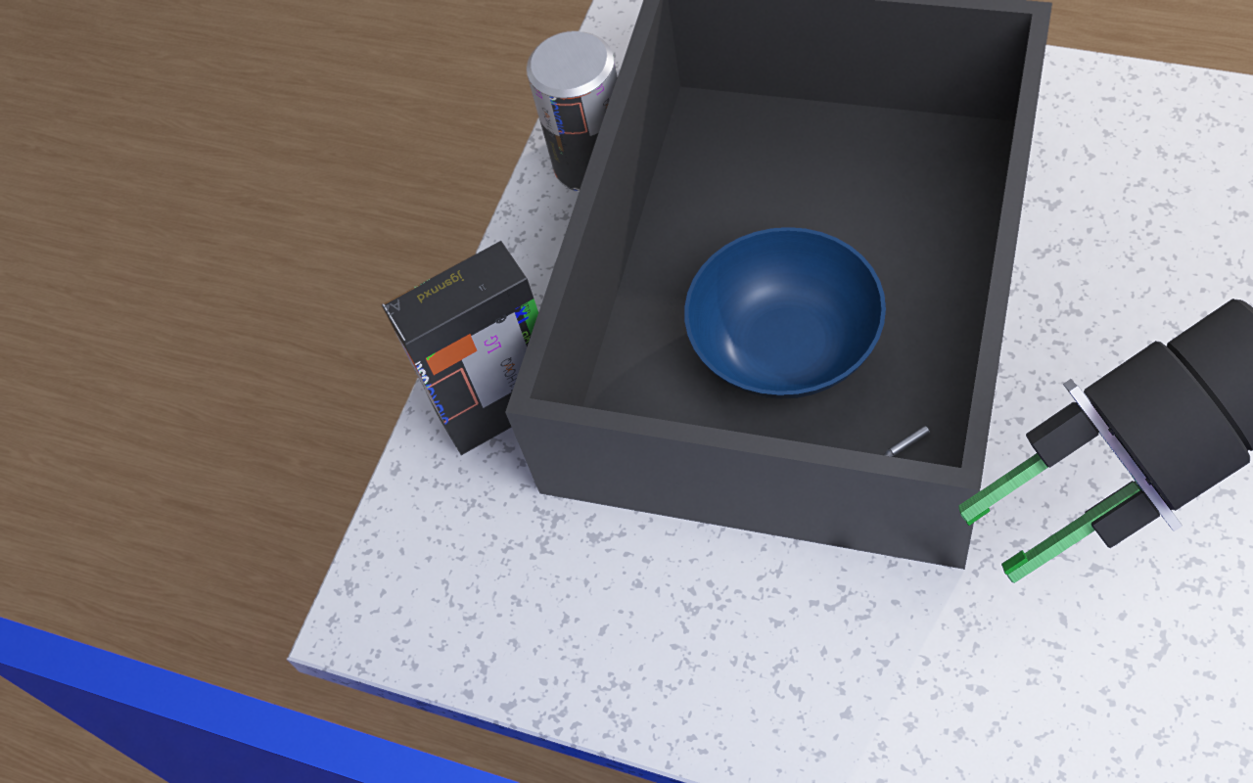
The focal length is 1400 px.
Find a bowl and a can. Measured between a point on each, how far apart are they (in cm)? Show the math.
Bowl: at (785, 312), depth ≈ 104.6 cm
Can: at (572, 98), depth ≈ 103.5 cm
Gap in the image plane ≈ 22.4 cm
Depth gap = 104.6 - 103.5 = 1.1 cm
Distance = √(gap in the image plane² + depth gap²) = √(22.4² + 1.1²) = 22.4 cm
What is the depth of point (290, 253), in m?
2.170
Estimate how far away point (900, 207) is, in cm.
108.5
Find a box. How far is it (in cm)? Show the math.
Pixel: (468, 341)
Edge pixels: (420, 380), (537, 317)
Apparent size = √((537 - 420)² + (380 - 317)²) = 133 px
True size ≈ 8.9 cm
Distance = focal length × true size / apparent size = 1400 × 8.9 / 133 = 93.7 cm
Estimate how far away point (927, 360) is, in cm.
101.4
